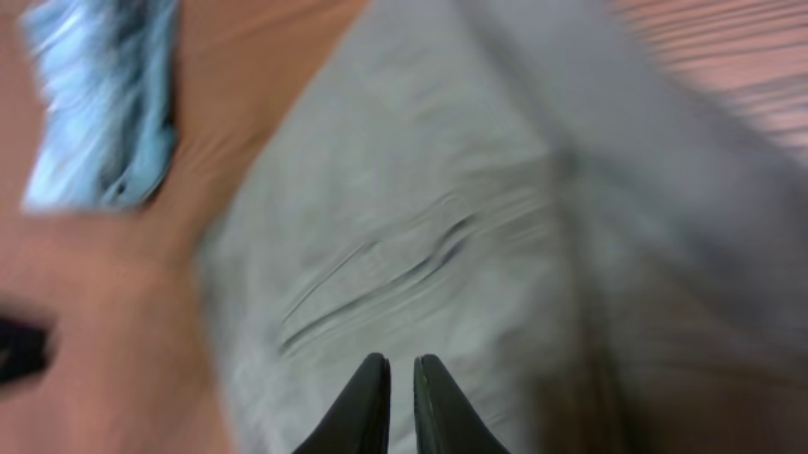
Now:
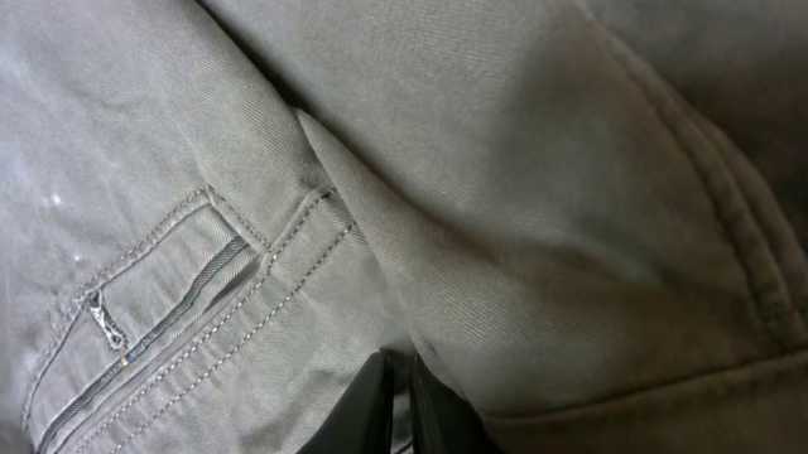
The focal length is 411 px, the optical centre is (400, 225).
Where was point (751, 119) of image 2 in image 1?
out of view
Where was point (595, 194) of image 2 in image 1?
[758, 311]
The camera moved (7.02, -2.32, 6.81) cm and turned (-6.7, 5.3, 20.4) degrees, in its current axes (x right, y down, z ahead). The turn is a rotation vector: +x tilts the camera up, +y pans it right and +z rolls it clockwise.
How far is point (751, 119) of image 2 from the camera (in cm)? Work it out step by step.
Match in image 1: out of view, so can't triangulate
Depth ~ 7.4 cm
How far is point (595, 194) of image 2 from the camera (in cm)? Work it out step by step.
Match in image 1: (758, 311)
Lens distortion: small
Without the rotation = (758, 311) rotated by (6.7, -5.3, -20.4) degrees = (695, 145)
Parallax in x = 695 - 595 = 100 px
Pixels from centre = 695 - 400 = 295 px
Depth = (focal length * move right - pixels from centre * move ahead) / parallax = (411 * 7.02 - 295 * 6.81) / 100 = (2885.22 - 2008.95) / 100 = 876.27 / 100 = 8.8 cm
